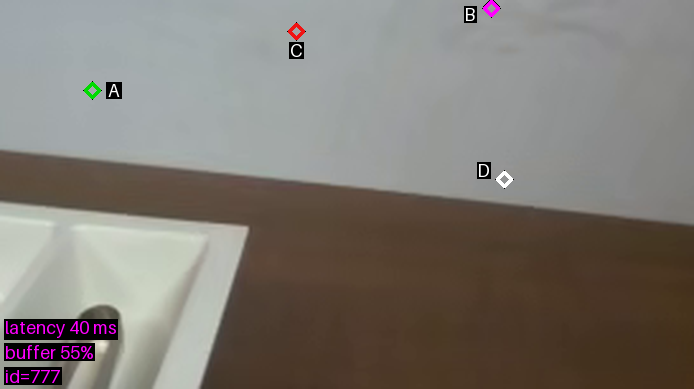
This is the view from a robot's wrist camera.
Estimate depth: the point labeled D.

61.6 centimetres

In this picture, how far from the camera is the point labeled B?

56.9 centimetres

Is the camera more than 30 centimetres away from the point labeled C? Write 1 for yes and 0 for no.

1

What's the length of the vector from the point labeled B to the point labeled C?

13.2 centimetres

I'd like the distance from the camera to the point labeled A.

60.6 centimetres

